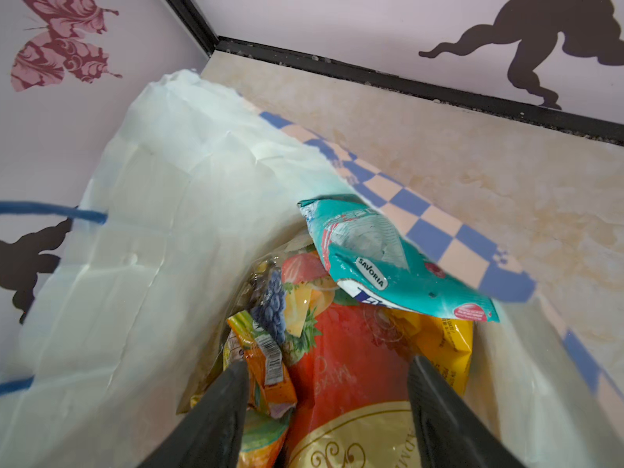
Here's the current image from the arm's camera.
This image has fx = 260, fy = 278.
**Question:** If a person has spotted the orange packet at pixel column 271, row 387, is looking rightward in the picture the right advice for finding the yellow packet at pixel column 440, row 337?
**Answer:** yes

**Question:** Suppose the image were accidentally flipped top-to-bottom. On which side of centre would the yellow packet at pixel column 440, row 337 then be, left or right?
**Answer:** right

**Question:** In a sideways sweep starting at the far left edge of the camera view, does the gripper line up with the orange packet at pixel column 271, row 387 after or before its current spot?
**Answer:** before

